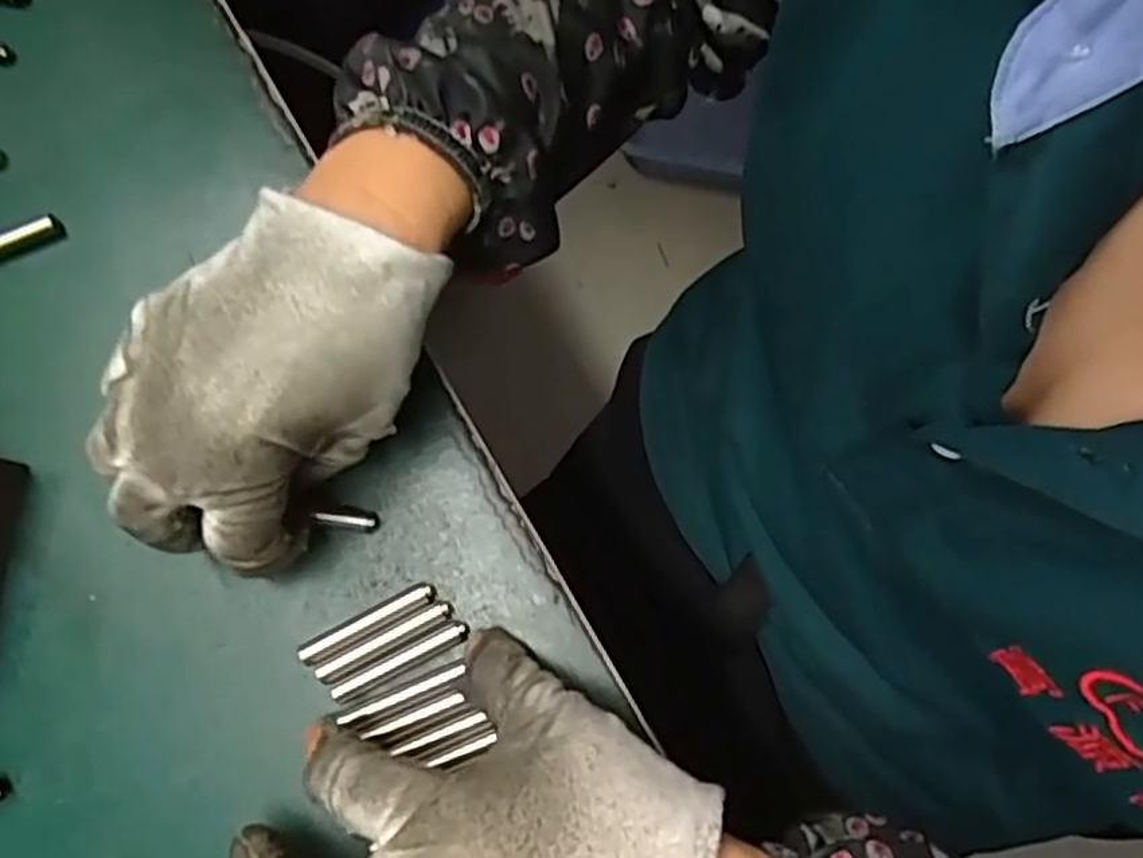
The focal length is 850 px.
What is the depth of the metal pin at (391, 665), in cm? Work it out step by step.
Edge pixels: (333, 698), (466, 626)
True size ≈ 5.1 cm
Size in pixels = √((466 - 333)² + (698 - 626)²) = 151 px
Depth = focal length × true size / size in pixels = 850 × 5.1 / 151 = 28.7 cm
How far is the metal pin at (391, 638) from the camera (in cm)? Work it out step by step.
Edge pixels: (314, 676), (451, 605)
True size ≈ 5.2 cm
Size in pixels = √((451 - 314)² + (676 - 605)²) = 154 px
Depth = focal length × true size / size in pixels = 850 × 5.2 / 154 = 28.7 cm
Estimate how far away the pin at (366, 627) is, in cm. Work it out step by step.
Edge pixels: (299, 659), (434, 586)
True size ≈ 5.2 cm
Size in pixels = √((434 - 299)² + (659 - 586)²) = 153 px
Depth = focal length × true size / size in pixels = 850 × 5.2 / 153 = 28.9 cm
